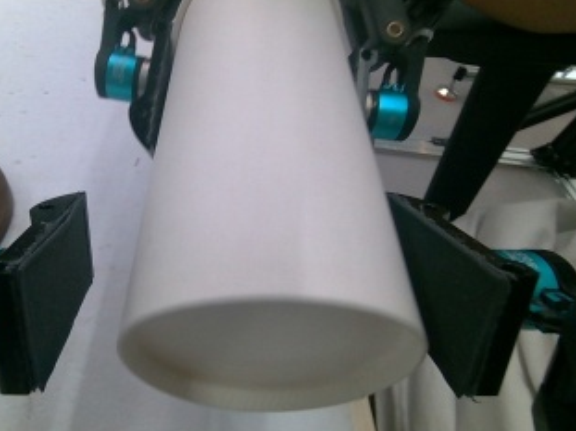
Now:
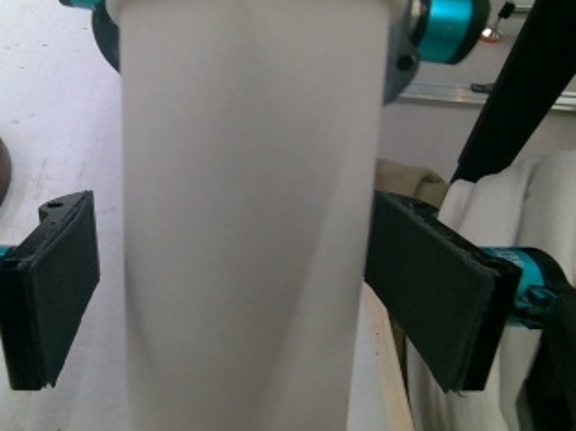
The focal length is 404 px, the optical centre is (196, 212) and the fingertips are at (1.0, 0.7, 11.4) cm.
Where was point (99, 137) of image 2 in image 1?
[95, 179]
